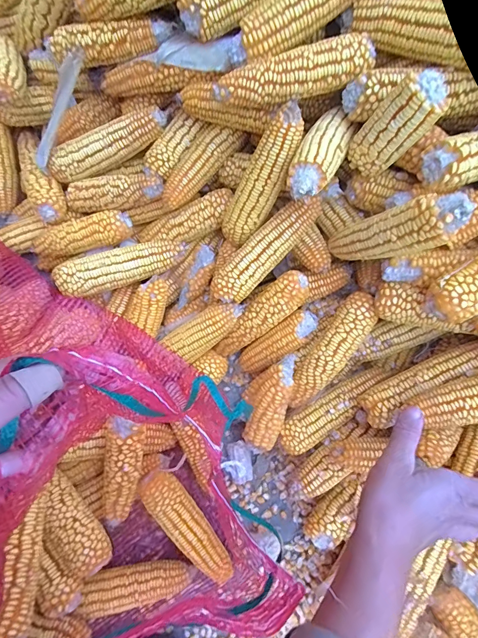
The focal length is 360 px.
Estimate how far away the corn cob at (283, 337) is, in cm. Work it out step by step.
Edges: (241, 370), (316, 316)
Actual size ≈ 13.0 cm
Size in the image = √((316 − 241)² + (370 − 316)²) = 92 px
Depth = focal length × actual size ÷ size in the image = 360 × 13.0 ÷ 92 = 50.9 cm
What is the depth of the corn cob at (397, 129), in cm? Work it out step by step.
Edges: (443, 74), (357, 170)
Actual size ≈ 12.6 cm
Size in the image = √((443 − 357)² + (170 − 74)²) = 129 px
Depth = focal length × actual size ÷ size in the image = 360 × 12.6 ÷ 129 = 35.2 cm
